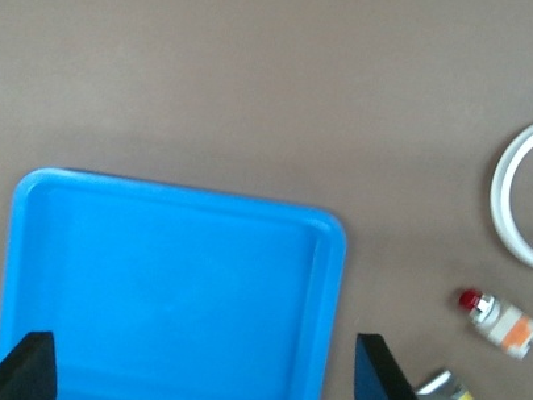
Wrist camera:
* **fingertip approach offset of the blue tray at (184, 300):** 0.36 m
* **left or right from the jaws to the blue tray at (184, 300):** left
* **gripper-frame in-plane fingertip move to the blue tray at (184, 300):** 0.04 m to the left; 0.11 m down
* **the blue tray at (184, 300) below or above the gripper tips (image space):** above
